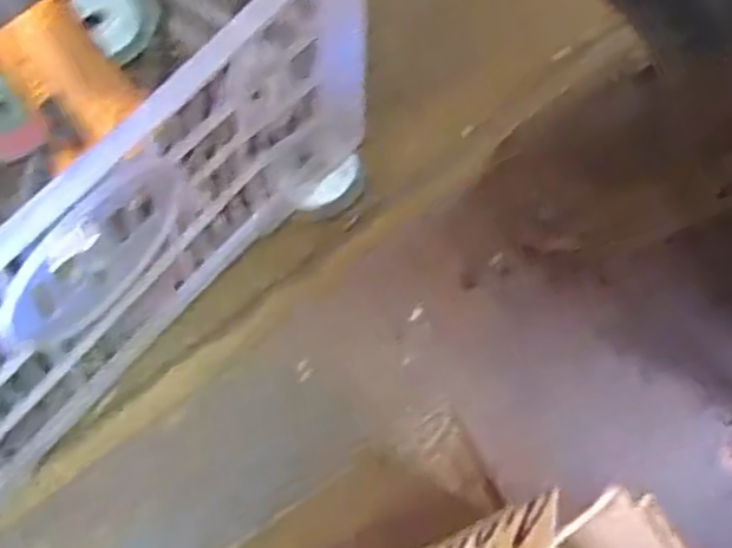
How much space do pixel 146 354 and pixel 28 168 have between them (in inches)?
6.27

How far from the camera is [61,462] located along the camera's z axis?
0.477 metres

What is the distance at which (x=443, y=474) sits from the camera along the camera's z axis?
0.501 m

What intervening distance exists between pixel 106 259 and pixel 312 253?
0.524ft

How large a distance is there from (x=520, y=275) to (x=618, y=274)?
0.184 feet

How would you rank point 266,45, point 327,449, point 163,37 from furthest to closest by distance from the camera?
point 163,37 → point 327,449 → point 266,45

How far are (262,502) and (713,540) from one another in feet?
0.811

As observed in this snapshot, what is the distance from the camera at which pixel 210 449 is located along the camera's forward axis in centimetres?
49.0

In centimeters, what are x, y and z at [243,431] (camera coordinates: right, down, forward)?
(-7.1, 9.2, 49.6)

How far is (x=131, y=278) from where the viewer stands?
46.5 cm

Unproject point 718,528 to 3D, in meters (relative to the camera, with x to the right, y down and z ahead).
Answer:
(0.191, 0.139, 0.499)

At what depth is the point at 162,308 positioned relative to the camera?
515 millimetres

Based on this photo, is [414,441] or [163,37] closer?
[414,441]

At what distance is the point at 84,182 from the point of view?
362 mm

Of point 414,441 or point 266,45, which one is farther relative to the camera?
point 414,441

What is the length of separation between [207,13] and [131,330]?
0.728 ft

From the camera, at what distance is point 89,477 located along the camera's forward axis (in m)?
0.475

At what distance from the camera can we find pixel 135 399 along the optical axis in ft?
1.631

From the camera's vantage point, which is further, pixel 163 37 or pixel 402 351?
pixel 163 37

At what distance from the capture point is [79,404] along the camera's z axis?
0.490m

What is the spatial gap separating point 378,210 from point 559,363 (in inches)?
5.91

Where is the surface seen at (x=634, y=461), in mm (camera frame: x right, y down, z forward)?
(151, 106, 512)

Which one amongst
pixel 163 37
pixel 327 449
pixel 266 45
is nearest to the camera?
pixel 266 45
